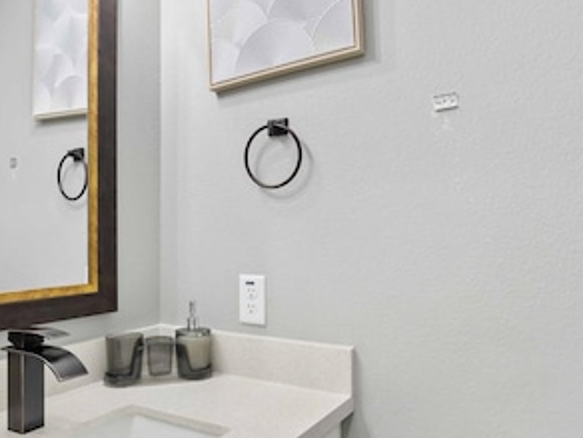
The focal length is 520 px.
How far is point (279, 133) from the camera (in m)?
1.204
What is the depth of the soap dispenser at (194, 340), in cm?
125.5
